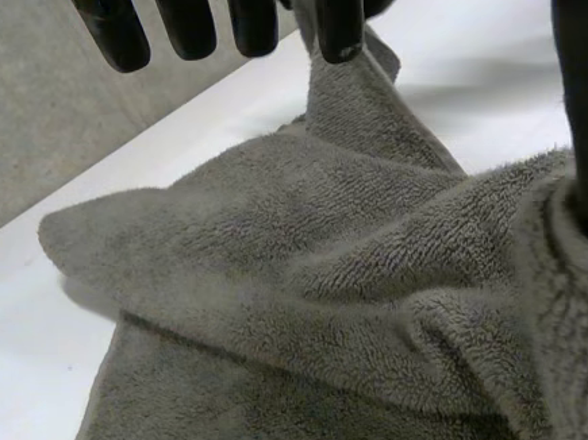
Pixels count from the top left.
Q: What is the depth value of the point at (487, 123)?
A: 14.5in.
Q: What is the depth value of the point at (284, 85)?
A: 25.2in.
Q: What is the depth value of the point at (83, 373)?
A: 13.9in.
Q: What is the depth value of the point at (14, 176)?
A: 26.5in.
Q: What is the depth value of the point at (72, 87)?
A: 27.1in.
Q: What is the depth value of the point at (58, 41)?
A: 26.3in.
